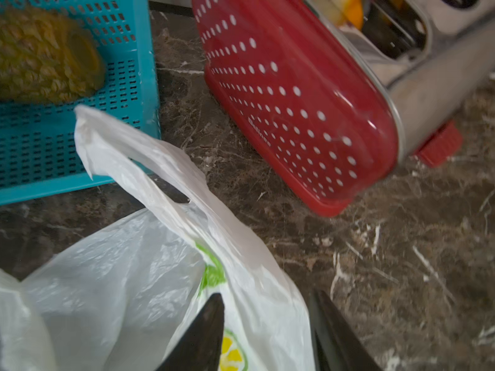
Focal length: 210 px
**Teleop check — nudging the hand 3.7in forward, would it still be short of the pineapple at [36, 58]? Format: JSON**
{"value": true}

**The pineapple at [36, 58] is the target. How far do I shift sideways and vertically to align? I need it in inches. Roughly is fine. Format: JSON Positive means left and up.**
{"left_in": 10, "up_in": 4}

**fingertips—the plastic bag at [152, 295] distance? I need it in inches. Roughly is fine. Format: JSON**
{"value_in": 9}

